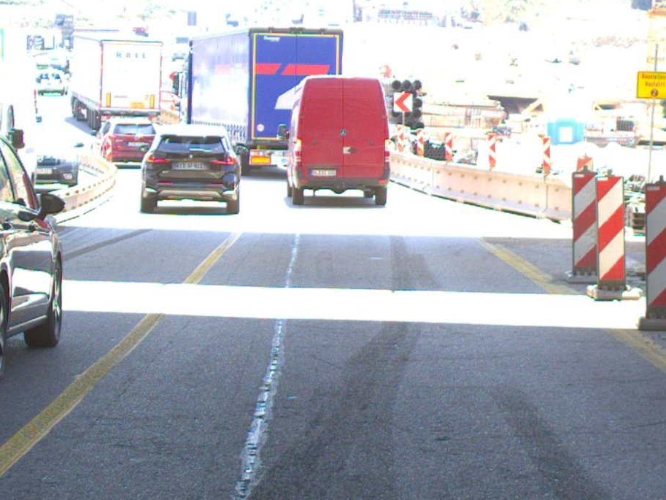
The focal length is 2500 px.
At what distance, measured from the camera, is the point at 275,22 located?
66.5 metres

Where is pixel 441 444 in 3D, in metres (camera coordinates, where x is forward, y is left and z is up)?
(12.99, -0.57, -1.00)

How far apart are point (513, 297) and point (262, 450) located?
12067 mm

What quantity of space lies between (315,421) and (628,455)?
2037 millimetres

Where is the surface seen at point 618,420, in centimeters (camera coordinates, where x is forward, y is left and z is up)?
(1416, -161, -96)

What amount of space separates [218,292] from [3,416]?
10.8 m

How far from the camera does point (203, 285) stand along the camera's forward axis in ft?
84.5

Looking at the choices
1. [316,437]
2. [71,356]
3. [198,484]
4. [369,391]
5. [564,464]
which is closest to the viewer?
[198,484]

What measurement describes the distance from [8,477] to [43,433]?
1.72 meters

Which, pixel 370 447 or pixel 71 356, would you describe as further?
pixel 71 356

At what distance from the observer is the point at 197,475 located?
11652 millimetres

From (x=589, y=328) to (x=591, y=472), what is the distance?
913 cm

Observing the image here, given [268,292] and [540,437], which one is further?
[268,292]

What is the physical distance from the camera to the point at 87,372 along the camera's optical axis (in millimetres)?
16446

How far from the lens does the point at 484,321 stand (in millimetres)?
21339

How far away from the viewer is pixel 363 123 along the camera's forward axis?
49715 mm

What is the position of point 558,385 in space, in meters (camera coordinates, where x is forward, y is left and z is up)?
(16.28, -1.47, -0.88)

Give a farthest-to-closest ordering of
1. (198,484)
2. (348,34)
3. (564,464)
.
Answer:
(348,34), (564,464), (198,484)

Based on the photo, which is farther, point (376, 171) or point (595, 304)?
point (376, 171)

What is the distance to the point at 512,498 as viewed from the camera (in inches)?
433

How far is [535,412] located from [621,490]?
3073 millimetres

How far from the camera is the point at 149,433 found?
13369 mm

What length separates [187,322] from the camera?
2085 centimetres
